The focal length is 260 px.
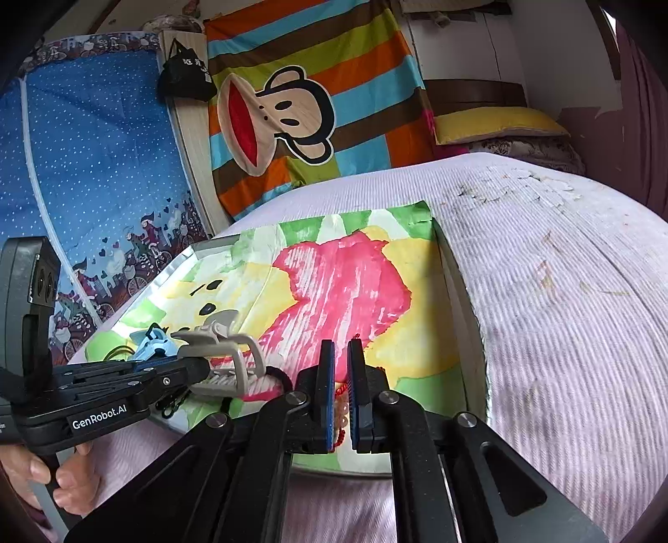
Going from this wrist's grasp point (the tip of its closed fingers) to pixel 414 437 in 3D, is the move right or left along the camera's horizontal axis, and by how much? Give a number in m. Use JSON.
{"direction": "right", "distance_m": 0.021}

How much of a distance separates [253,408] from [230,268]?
0.209 metres

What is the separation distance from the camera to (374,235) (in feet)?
0.885

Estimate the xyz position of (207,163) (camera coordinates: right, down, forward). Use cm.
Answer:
(-73.0, -67.6, 121.6)

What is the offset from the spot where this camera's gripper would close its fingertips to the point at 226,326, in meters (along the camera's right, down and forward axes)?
(-0.074, -0.007, 0.030)

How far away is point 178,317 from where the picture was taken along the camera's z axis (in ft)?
0.849

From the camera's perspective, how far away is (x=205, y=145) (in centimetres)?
117.9

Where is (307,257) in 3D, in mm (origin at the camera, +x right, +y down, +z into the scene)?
(-31, -28, 283)

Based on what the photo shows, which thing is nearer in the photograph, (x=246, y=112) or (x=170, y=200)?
(x=170, y=200)

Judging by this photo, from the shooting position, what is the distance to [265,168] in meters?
1.191

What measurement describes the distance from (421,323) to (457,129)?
1.087 meters

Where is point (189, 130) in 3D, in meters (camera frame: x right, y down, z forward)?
(-0.794, -0.822, 1.046)

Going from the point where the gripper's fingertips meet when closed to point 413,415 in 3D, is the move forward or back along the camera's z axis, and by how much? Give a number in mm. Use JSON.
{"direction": "back", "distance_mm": 61}

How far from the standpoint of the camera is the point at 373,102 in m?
1.143

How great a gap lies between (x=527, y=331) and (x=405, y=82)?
140.8 centimetres

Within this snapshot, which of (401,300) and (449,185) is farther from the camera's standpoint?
(449,185)

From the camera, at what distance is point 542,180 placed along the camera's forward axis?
0.262 m

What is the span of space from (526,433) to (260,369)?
0.175 m

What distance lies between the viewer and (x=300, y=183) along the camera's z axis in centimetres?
120.1

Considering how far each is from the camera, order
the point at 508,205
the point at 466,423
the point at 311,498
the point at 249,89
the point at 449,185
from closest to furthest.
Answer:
the point at 466,423, the point at 311,498, the point at 508,205, the point at 449,185, the point at 249,89

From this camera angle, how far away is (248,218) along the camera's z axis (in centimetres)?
45.9

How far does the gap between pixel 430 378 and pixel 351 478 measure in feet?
0.258

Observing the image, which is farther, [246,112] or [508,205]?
[246,112]

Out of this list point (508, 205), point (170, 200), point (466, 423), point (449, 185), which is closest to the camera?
point (466, 423)

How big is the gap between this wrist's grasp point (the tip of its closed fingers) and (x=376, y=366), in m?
0.049

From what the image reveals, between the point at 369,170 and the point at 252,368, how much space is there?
1300 millimetres

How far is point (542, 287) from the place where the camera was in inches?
5.89
